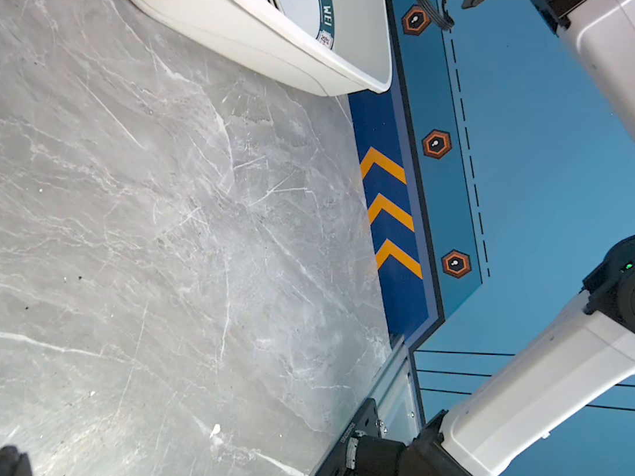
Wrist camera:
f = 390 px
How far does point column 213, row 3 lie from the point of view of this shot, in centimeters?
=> It's about 27.0 cm away.
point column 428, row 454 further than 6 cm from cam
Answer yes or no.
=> yes
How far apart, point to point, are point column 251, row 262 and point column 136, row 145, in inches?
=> roughly 6.4 in
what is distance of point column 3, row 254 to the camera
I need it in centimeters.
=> I'd say 17.7 cm.
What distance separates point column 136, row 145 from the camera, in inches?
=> I'd say 10.7 in.
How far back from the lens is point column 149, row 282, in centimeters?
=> It's about 26.9 cm away.
